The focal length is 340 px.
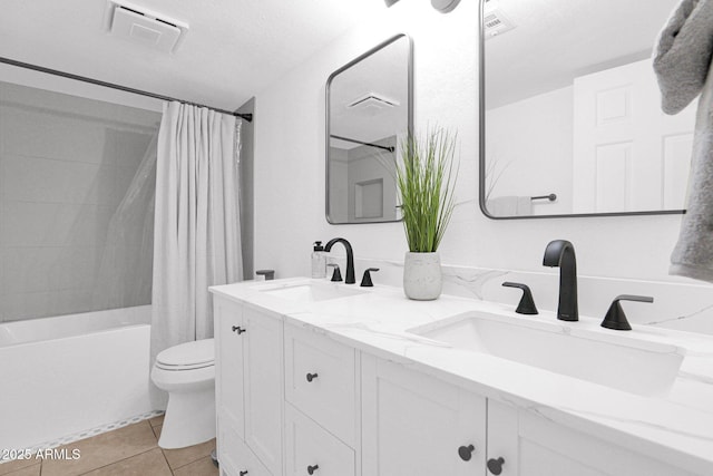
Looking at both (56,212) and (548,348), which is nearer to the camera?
(548,348)

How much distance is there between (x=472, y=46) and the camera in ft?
3.96

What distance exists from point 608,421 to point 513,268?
723mm

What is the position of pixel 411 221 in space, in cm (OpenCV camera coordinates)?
(19, -6, 118)

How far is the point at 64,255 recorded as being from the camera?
2445 mm

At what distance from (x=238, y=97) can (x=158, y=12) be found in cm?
99

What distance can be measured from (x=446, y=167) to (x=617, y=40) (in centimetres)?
58

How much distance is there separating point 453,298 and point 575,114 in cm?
67

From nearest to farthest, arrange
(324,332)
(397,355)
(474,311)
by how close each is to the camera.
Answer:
(397,355)
(324,332)
(474,311)

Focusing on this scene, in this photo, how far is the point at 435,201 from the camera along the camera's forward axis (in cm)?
117

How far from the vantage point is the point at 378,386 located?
724 mm

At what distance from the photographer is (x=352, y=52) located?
5.64 ft

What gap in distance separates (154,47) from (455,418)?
7.38 ft

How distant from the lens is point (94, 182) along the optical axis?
2.56 m

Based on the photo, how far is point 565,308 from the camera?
878 millimetres

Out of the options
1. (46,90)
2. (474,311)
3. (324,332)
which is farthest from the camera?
(46,90)

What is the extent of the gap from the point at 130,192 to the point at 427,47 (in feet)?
7.66

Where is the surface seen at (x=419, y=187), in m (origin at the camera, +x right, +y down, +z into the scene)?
(0.22, -0.17, 1.17)

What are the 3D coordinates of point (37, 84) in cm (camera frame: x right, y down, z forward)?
(-217, -105, 232)

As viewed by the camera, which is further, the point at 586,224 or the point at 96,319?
the point at 96,319

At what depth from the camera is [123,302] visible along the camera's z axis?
260cm

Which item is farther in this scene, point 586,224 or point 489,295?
point 489,295

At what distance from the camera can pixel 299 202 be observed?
2.06m
